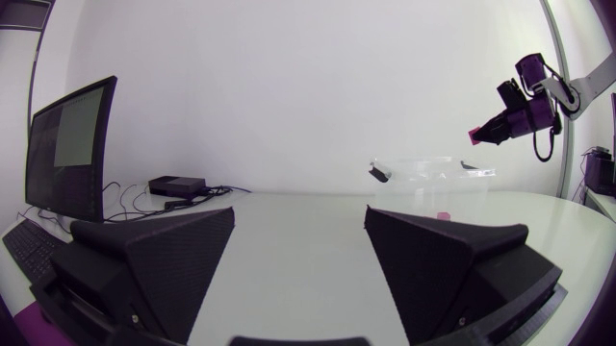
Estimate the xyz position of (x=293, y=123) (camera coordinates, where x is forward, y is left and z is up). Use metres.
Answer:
(0.800, 0.022, 0.123)

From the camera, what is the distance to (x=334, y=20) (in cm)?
70.6

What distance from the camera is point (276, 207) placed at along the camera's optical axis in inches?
27.28

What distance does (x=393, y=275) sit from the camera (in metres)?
0.076

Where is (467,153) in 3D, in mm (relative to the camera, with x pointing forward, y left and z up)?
(699, -688, 14)

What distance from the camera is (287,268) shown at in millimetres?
369

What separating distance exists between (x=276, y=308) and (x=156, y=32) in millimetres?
1238

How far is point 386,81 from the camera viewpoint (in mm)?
720

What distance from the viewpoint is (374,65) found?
0.717 meters

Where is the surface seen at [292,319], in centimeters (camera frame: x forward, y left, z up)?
(24.2, 1.0, -22.7)

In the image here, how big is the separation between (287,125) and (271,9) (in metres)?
0.489

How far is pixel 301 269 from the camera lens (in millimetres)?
366

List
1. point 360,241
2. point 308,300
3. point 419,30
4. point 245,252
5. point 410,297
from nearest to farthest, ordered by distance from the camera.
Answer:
point 410,297 < point 308,300 < point 245,252 < point 360,241 < point 419,30

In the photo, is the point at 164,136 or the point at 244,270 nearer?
the point at 244,270

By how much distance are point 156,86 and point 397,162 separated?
3.492 feet

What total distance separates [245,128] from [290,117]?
18.1 centimetres

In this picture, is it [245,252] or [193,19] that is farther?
[193,19]

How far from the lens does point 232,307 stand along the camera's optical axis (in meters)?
0.260

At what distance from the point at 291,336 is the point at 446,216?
1.236 ft

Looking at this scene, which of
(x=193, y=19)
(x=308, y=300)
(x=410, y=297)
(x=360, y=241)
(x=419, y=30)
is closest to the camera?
(x=410, y=297)

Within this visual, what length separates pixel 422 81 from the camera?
2.280 ft

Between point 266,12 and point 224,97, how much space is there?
39.4 centimetres

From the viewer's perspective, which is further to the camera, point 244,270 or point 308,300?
point 244,270
